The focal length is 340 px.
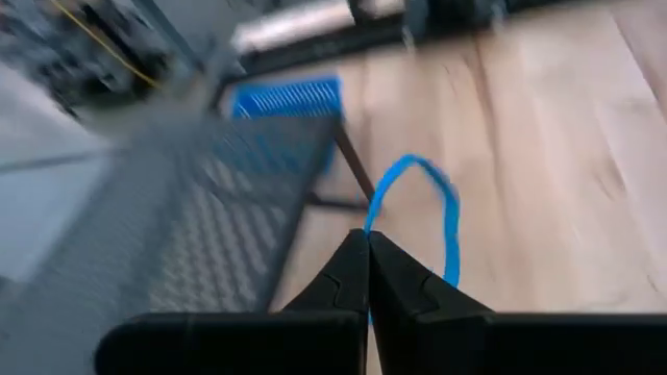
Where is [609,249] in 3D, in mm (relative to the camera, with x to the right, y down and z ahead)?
(205, 44, 250)

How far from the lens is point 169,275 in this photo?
208mm

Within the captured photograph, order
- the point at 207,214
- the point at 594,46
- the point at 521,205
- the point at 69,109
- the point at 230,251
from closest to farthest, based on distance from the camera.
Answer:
the point at 230,251
the point at 207,214
the point at 521,205
the point at 594,46
the point at 69,109

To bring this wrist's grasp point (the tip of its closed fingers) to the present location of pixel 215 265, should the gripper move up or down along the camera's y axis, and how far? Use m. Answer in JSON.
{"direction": "down", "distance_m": 0.025}

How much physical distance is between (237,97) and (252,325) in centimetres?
45.7

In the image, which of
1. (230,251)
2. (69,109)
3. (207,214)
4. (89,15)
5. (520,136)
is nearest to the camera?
(230,251)

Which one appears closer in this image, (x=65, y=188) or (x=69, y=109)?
(x=65, y=188)

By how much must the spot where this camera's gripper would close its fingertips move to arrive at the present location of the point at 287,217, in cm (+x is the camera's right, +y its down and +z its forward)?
(-3.9, -0.4, 8.7)

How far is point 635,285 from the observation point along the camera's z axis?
0.764 feet

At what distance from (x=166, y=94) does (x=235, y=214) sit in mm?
2695

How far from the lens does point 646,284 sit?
231 mm

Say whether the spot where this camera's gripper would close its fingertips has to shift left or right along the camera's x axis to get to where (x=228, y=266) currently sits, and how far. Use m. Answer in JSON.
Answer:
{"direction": "left", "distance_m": 0.072}

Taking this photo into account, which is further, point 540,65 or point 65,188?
point 65,188

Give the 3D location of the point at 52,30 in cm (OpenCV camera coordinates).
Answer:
(-179.0, -100.9, 210.9)

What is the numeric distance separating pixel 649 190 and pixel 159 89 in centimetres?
293.1

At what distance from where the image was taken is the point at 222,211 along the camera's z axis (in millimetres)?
221

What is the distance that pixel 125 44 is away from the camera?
248.1cm

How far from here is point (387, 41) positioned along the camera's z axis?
47.4 cm

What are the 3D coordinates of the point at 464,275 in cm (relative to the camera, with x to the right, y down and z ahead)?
(10.6, 7.0, 27.7)

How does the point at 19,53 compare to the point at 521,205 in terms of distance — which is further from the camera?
the point at 19,53

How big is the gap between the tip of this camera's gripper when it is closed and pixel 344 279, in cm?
3.8

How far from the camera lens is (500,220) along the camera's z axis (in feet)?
0.956

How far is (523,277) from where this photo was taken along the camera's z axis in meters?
0.261

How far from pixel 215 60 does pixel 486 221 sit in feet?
8.633

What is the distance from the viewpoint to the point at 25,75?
8.410 feet

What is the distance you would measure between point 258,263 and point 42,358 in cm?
15.5

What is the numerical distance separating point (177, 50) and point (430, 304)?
2837mm
